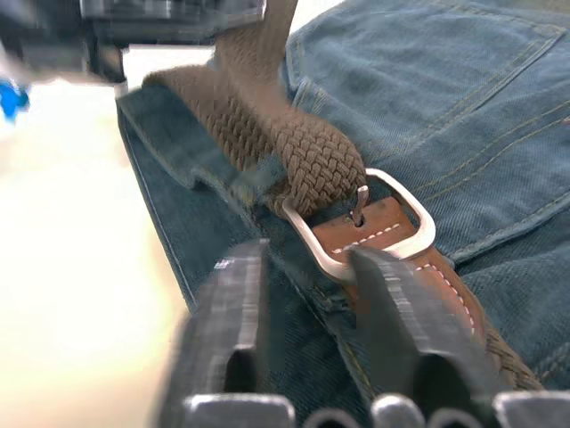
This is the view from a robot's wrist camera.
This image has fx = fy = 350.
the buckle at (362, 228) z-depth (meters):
0.113
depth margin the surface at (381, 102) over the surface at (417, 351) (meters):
0.141
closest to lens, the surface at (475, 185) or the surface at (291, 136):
surface at (291, 136)
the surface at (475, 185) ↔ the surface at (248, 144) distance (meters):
0.096
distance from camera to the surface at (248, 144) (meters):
0.136
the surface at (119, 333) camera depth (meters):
0.138
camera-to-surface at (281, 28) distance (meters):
0.152
